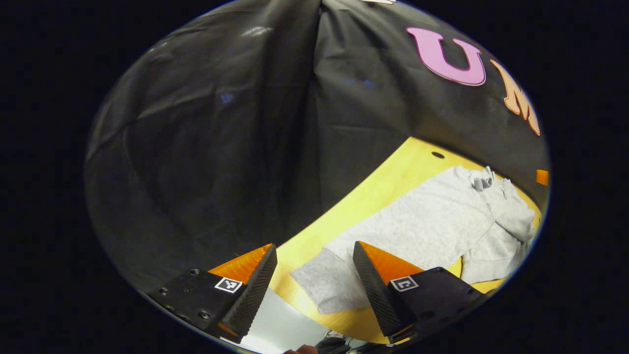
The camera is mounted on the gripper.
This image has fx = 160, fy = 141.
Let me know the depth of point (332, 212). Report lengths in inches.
9.6 in

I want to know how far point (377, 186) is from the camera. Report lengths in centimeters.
29.7 cm

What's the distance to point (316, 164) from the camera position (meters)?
0.751 m

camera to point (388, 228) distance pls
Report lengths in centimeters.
20.7 cm

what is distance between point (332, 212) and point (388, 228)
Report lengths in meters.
0.092 m

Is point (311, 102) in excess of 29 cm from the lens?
Yes

